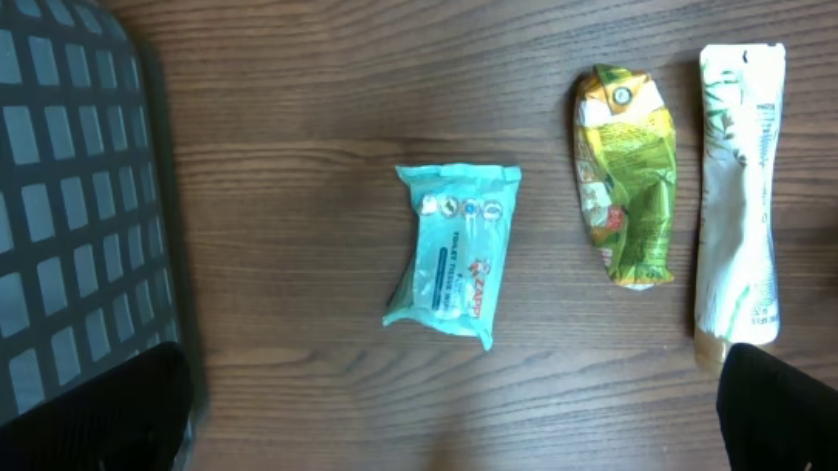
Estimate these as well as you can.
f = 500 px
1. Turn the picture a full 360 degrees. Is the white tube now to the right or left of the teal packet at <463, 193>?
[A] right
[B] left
[A]
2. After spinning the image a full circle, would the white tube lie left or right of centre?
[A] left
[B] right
[B]
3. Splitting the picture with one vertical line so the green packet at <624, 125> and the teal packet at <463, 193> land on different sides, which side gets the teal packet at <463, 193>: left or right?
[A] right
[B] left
[B]
